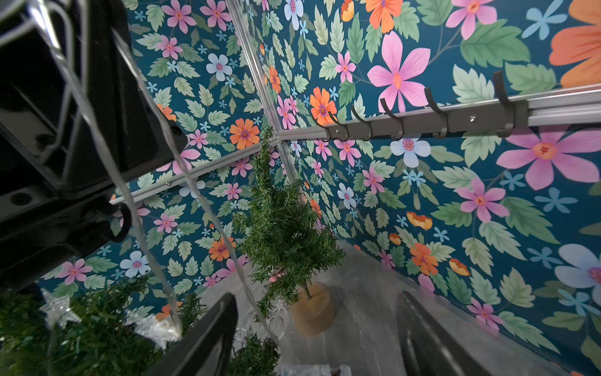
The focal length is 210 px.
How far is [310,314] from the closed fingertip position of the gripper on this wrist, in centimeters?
47.2

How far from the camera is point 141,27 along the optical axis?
0.660 meters

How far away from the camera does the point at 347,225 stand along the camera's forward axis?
29.43 inches

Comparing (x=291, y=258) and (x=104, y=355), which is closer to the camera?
(x=104, y=355)

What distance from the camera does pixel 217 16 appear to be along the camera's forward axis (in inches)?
29.85

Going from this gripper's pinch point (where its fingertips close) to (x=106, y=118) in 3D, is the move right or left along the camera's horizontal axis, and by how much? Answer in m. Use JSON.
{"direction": "left", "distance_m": 0.098}

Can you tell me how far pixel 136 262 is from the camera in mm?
737

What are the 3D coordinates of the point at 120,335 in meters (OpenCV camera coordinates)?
(-0.173, 0.129, 0.190)

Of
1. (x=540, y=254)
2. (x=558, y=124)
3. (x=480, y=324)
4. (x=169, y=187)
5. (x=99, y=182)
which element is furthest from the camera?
(x=169, y=187)

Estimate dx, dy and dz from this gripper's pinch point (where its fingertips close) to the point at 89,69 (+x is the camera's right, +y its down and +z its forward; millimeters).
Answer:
(-90, -93, -11)

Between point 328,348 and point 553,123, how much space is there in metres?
0.524

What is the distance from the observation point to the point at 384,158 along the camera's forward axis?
0.489 m

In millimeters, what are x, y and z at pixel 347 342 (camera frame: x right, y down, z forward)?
(84, 334, 471)

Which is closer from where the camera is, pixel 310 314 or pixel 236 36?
pixel 310 314

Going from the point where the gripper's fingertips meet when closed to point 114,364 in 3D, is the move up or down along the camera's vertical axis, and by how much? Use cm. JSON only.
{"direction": "down", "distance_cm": 9.0}

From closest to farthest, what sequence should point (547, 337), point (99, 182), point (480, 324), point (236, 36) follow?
point (99, 182) < point (547, 337) < point (480, 324) < point (236, 36)

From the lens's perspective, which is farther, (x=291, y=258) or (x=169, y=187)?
(x=169, y=187)

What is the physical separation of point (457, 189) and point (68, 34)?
1.550 feet

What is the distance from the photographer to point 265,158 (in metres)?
0.415

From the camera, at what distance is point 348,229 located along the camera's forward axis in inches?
29.73

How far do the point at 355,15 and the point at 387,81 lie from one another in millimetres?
128

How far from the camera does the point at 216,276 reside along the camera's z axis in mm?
885

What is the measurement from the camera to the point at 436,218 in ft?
1.438

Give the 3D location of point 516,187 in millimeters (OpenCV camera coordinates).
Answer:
(301, 7, 307)

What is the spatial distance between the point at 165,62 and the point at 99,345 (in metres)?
0.793

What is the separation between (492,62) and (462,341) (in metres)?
0.456

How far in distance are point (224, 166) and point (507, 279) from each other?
0.866 m
